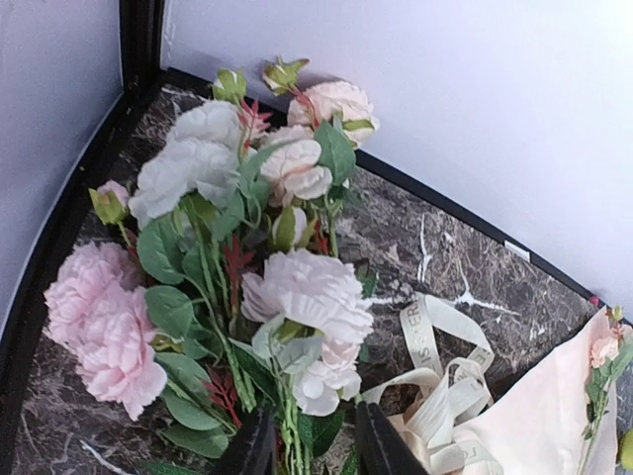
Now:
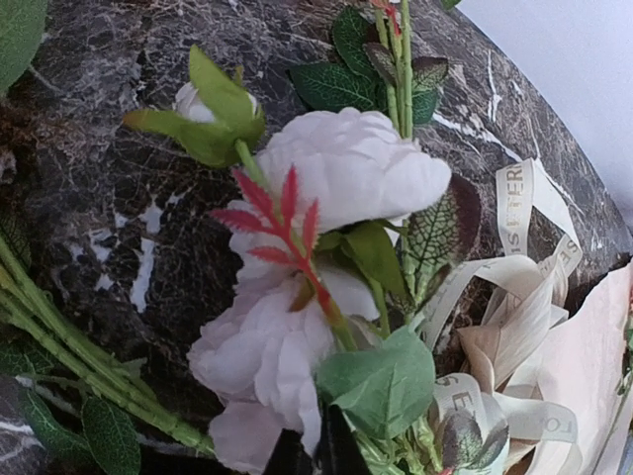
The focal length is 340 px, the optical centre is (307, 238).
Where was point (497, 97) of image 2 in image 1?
[427, 258]
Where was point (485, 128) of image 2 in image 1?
[414, 290]
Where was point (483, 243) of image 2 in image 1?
hidden
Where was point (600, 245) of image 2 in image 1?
[542, 330]
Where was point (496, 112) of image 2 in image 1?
[425, 272]
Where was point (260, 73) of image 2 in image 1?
hidden
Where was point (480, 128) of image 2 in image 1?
[409, 292]
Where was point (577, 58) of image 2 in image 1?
[504, 192]
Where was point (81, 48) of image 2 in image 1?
hidden
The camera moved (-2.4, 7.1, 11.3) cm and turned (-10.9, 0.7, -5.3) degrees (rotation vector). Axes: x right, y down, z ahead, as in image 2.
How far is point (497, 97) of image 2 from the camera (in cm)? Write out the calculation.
Match in image 1: (427, 258)
Lens distortion: too large to triangulate
Estimated depth ≈ 20.6 cm
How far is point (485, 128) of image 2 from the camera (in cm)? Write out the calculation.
Match in image 1: (414, 290)
Lens distortion: too large to triangulate
Estimated depth ≈ 19.4 cm
